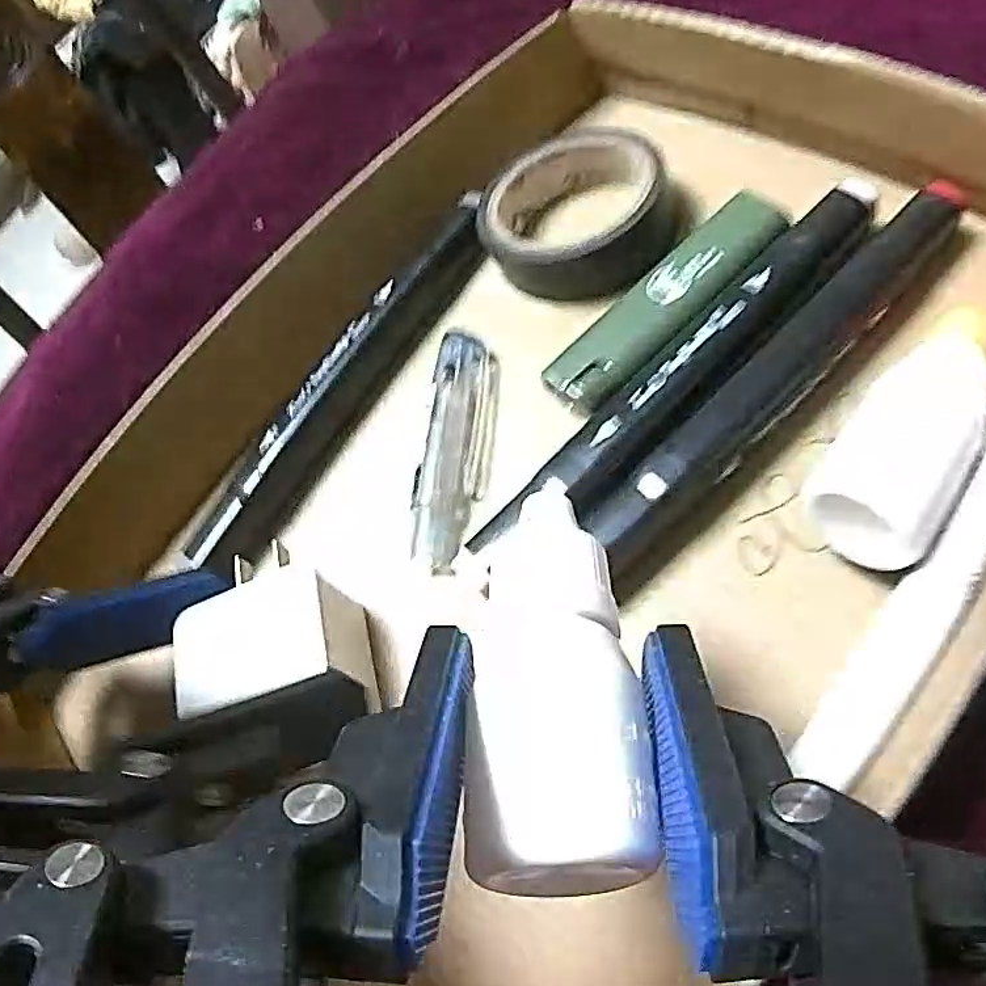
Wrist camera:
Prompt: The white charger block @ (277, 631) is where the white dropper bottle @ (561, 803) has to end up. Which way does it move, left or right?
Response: left

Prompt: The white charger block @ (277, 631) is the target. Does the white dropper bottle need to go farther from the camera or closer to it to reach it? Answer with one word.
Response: farther

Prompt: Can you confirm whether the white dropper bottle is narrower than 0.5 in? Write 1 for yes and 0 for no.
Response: 0

